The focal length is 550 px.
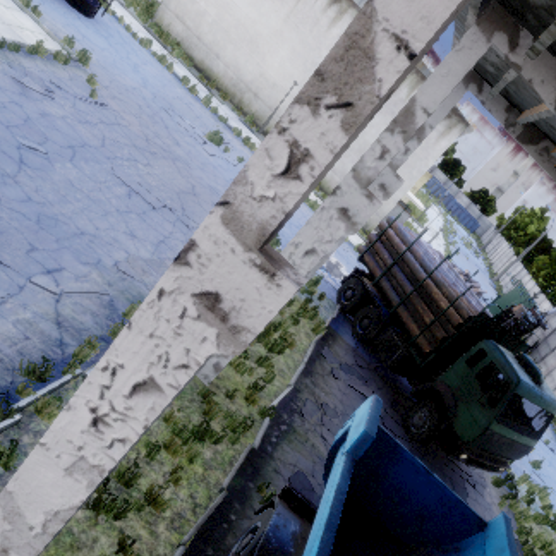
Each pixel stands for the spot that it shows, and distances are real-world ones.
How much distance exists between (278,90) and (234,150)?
8.17 meters

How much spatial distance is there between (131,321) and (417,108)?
255 inches

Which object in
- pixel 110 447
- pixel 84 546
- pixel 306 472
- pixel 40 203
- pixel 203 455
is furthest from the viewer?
pixel 40 203

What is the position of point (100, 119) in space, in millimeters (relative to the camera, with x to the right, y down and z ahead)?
(-5144, -4460, 18292)

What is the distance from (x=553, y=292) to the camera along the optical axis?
5747 centimetres

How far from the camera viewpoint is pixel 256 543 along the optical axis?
686cm

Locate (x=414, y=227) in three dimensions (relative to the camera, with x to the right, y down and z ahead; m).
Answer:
(12.74, -4.30, 51.24)

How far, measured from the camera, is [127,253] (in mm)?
13111

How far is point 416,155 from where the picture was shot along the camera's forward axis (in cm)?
3154

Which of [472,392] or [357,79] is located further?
[472,392]

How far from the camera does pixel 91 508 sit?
7.10 m

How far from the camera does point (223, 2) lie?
3284cm

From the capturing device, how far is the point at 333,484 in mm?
5855

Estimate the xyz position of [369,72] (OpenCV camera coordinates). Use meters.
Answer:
(0.55, -1.12, 3.37)

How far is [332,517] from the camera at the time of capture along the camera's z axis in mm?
5229

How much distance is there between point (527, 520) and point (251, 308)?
17.0 meters

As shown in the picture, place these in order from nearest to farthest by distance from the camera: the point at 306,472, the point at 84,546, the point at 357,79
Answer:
the point at 357,79 → the point at 84,546 → the point at 306,472

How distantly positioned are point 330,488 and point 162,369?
319 cm

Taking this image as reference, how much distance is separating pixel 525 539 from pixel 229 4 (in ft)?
98.0

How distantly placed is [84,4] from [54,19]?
3445 mm

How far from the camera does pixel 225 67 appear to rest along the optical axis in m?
33.5

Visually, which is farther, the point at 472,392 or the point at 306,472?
the point at 472,392

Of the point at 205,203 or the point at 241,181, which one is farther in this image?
the point at 205,203
